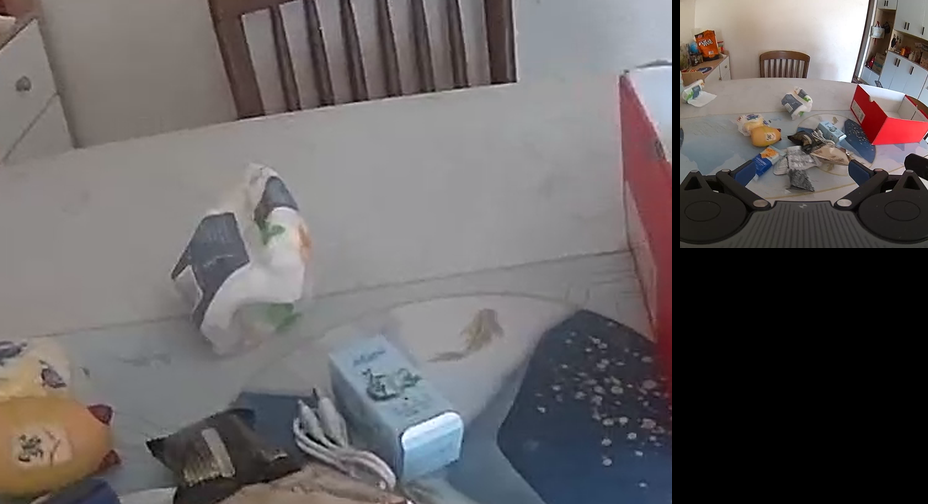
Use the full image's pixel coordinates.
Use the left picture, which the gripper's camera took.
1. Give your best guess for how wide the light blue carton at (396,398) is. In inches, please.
1.8
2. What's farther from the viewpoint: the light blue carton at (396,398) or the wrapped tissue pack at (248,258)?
wrapped tissue pack
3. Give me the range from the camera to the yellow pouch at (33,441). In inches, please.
15.6
